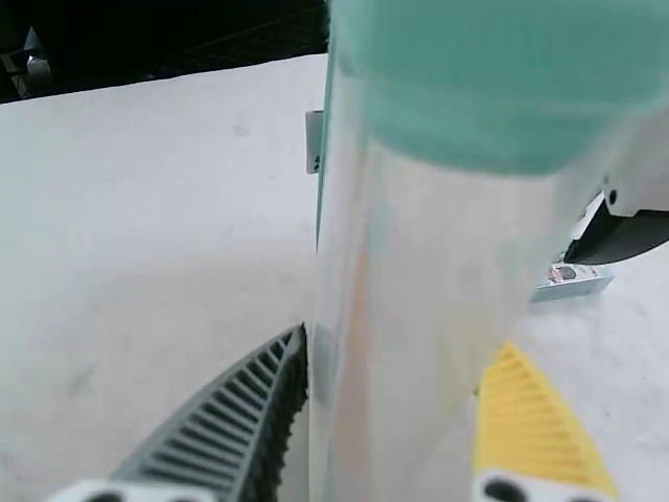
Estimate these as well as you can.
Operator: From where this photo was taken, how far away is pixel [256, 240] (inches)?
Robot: 12.4 inches
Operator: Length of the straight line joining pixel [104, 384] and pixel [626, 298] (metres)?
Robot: 0.302 metres
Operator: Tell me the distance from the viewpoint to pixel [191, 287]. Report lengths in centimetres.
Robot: 28.7 centimetres
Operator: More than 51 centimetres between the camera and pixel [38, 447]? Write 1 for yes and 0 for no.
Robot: 0
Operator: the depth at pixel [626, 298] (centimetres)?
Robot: 28.8 centimetres
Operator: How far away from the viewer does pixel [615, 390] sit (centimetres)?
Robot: 24.7 centimetres
